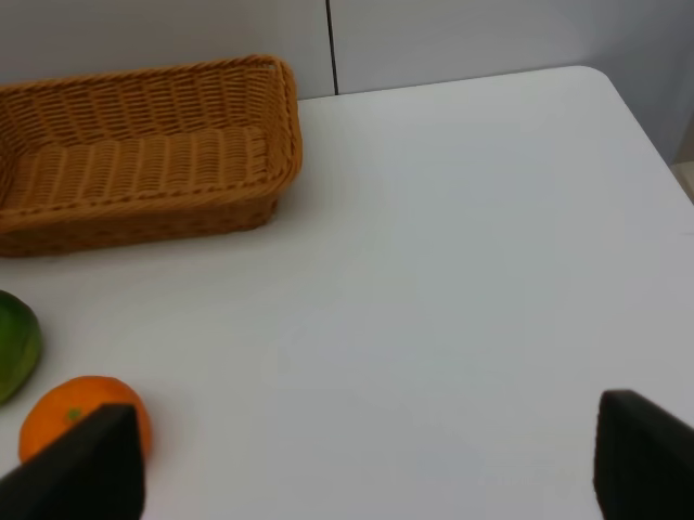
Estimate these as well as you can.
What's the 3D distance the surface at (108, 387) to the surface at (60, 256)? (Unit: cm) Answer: approximately 19.6 cm
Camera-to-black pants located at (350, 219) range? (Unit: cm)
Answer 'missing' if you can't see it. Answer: missing
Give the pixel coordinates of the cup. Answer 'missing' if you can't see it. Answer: missing
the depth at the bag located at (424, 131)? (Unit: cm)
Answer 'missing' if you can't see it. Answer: missing
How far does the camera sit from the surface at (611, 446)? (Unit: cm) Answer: approximately 11.2 cm
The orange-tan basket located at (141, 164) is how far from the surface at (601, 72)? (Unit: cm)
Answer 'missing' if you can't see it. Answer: approximately 46.6 cm
